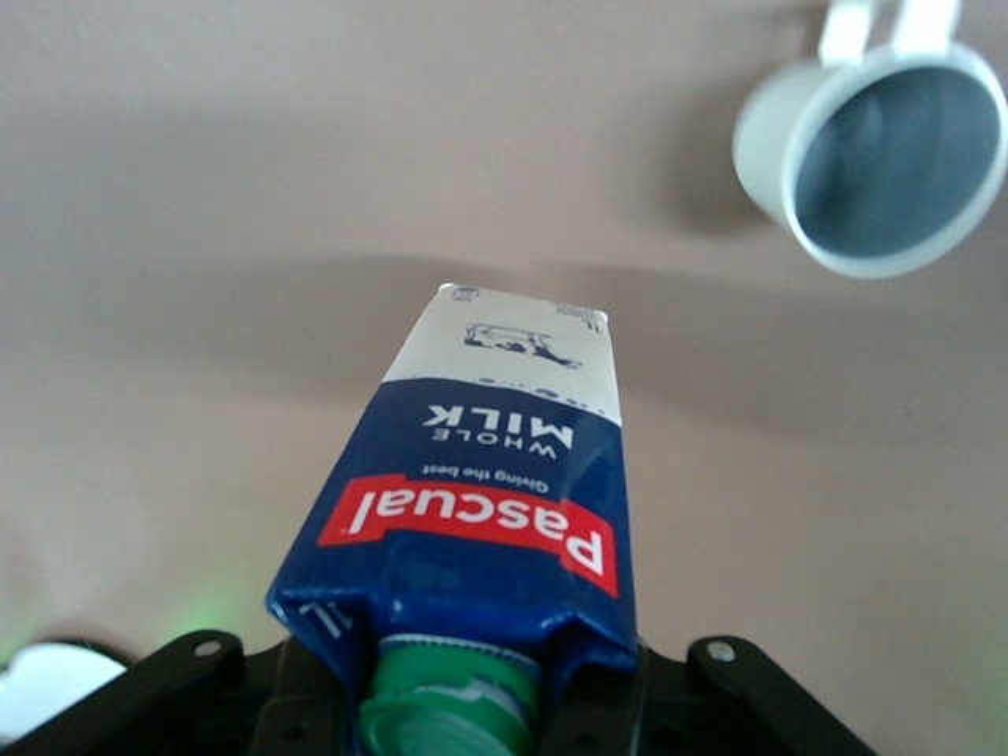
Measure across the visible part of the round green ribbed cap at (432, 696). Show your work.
Physical size ≈ 2.6 cm
Endpoints: (370, 696), (536, 696)
Size in the image = 536 - 370 = 166 px
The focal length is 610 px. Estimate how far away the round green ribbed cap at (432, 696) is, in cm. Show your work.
Depth = focal length × physical size / size in the image = 610 × 2.6 / 166 = 9.6 cm
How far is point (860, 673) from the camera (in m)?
0.503
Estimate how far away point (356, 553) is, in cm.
10.0
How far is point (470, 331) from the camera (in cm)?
17.5
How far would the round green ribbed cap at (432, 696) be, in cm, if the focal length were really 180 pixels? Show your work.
Depth = focal length × physical size / size in the image = 180 × 2.6 / 166 = 2.8 cm
